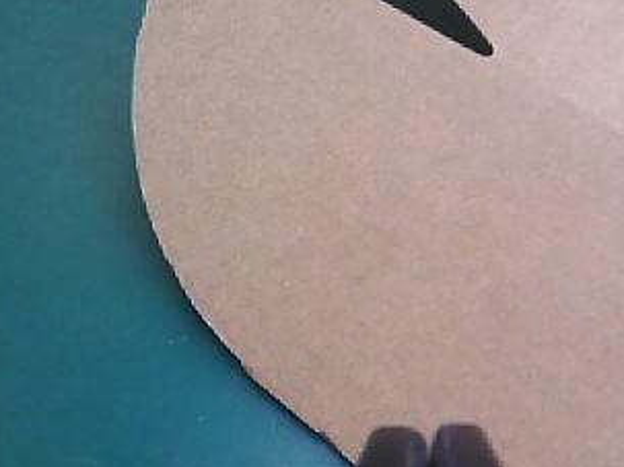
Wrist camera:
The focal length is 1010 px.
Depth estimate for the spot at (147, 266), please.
Roughly 0.272 m

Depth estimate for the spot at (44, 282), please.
Roughly 0.271 m

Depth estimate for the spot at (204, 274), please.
Roughly 0.268 m

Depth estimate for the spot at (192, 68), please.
Roughly 0.295 m

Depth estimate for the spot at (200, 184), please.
Roughly 0.280 m

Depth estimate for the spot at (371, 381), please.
Roughly 0.246 m

